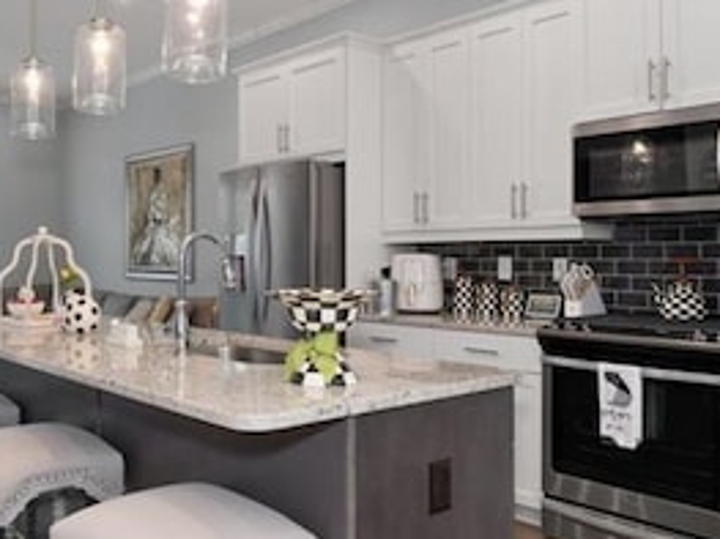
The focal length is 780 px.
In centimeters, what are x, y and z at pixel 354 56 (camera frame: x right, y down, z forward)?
(-5, -116, 427)

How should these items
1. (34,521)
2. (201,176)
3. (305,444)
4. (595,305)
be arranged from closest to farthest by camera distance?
(305,444), (34,521), (595,305), (201,176)

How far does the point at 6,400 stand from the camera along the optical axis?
2913 mm

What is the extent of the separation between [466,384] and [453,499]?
29 centimetres

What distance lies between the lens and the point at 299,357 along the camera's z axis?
1.87m

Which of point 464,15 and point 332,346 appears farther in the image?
point 464,15

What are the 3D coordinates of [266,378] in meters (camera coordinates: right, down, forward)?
(-0.24, 0.28, 1.96)

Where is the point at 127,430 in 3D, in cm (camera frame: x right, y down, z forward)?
(-76, 52, 245)

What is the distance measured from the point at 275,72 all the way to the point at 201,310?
201 cm

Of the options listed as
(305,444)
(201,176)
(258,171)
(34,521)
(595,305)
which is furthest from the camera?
(201,176)

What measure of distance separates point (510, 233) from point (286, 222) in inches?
46.2

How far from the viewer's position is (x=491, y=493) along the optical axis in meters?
2.12

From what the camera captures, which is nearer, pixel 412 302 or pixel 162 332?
pixel 162 332

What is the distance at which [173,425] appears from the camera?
2.24m

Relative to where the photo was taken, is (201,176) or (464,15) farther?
(201,176)

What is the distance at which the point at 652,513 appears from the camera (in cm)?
311

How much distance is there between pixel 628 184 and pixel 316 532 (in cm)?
220

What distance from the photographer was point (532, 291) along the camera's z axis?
4152mm

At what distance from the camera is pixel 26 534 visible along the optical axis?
2.99 meters

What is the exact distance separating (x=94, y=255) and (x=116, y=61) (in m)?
5.24

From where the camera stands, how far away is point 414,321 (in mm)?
3934

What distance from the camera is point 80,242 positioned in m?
7.85

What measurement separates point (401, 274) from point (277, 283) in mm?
664
